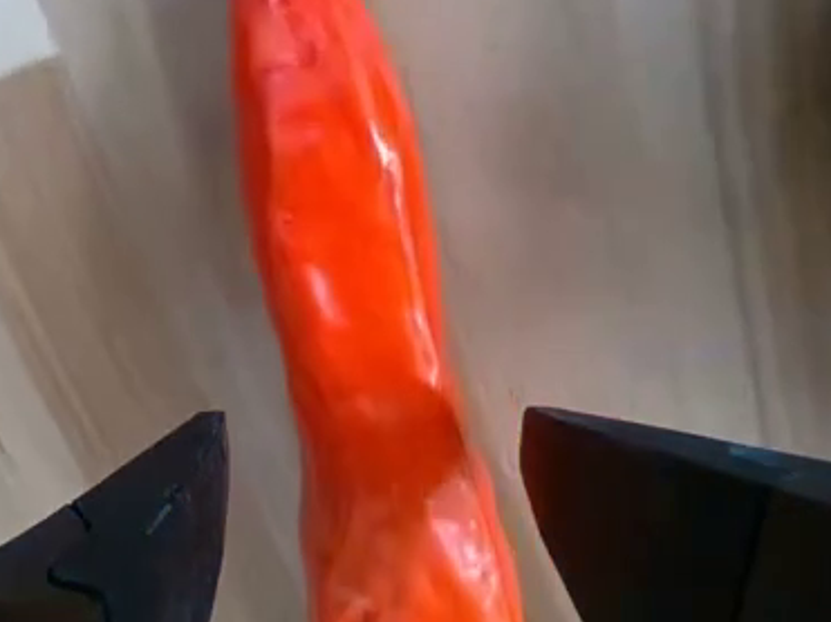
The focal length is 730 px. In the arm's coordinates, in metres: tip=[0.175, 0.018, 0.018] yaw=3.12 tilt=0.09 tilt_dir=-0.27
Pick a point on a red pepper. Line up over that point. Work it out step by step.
Red pepper: at (415, 596)
Where the gripper would land: (382, 439)
Offset right in the picture ≈ 0.007 m
Offset up in the picture ≈ -0.025 m
Picture right, in the arm's axes = (cos(yaw), sin(yaw)) = (cos(3.12), sin(3.12)) = (-1.000, 0.022)
Picture up, in the arm's axes = (-sin(yaw), cos(yaw)) = (-0.022, -1.000)
Move = offset right · picture right + offset up · picture up = 0.007 · (-1.000, 0.022) + (-0.025) · (-0.022, -1.000) = (-0.006, 0.025) m
New position = tip + move = (0.175, 0.018) + (-0.006, 0.025) = (0.169, 0.043) m
Length of the move = √((-0.006)² + 0.025²) = 0.026 m
Lined up before moving (within 0.02 m)? 0.026 ≥ 0.02, so no
